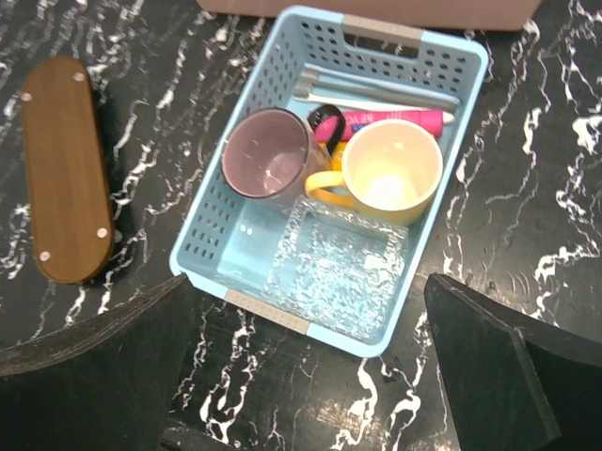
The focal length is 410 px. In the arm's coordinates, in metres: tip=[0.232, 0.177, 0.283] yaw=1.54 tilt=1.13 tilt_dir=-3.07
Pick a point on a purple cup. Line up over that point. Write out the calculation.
Purple cup: at (269, 164)
Going straight down, the gripper lands at: (366, 314)
Offset right in the picture ≈ -0.095 m
Offset up in the picture ≈ 0.155 m
Picture right, in the arm's axes = (cos(yaw), sin(yaw)) = (cos(1.54), sin(1.54)) = (0.031, 1.000)
Picture up, in the arm's axes = (-sin(yaw), cos(yaw)) = (-1.000, 0.031)
Move = offset right × picture right + offset up × picture up = -0.095 × (0.031, 1.000) + 0.155 × (-1.000, 0.031) = (-0.158, -0.090) m
Target = tip + move = (0.232, 0.177) + (-0.158, -0.090) = (0.074, 0.087) m
Length of the move = √((-0.158)² + (-0.090)²) = 0.182 m
Lined up already (within 0.02 m)? 0.182 ≥ 0.02, so no
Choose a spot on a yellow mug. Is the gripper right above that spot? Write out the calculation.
Yellow mug: at (391, 169)
Going straight down, the gripper lands at: (366, 314)
Offset right in the picture ≈ 0.032 m
Offset up in the picture ≈ 0.124 m
Picture right, in the arm's axes = (cos(yaw), sin(yaw)) = (cos(1.54), sin(1.54)) = (0.031, 1.000)
Picture up, in the arm's axes = (-sin(yaw), cos(yaw)) = (-1.000, 0.031)
Move = offset right × picture right + offset up × picture up = 0.032 × (0.031, 1.000) + 0.124 × (-1.000, 0.031) = (-0.123, 0.036) m
Target = tip + move = (0.232, 0.177) + (-0.123, 0.036) = (0.109, 0.213) m
Length of the move = √((-0.123)² + 0.036²) = 0.128 m
Lined up (within 0.02 m)? 0.128 ≥ 0.02, so no
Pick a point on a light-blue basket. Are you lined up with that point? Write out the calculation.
Light-blue basket: at (245, 237)
Going straight down, the gripper lands at: (366, 314)
Offset right in the picture ≈ -0.130 m
Offset up in the picture ≈ 0.085 m
Picture right, in the arm's axes = (cos(yaw), sin(yaw)) = (cos(1.54), sin(1.54)) = (0.031, 1.000)
Picture up, in the arm's axes = (-sin(yaw), cos(yaw)) = (-1.000, 0.031)
Move = offset right × picture right + offset up × picture up = -0.130 × (0.031, 1.000) + 0.085 × (-1.000, 0.031) = (-0.089, -0.127) m
Target = tip + move = (0.232, 0.177) + (-0.089, -0.127) = (0.143, 0.050) m
Length of the move = √((-0.089)² + (-0.127)²) = 0.155 m
Lined up (within 0.02 m)? 0.155 ≥ 0.02, so no
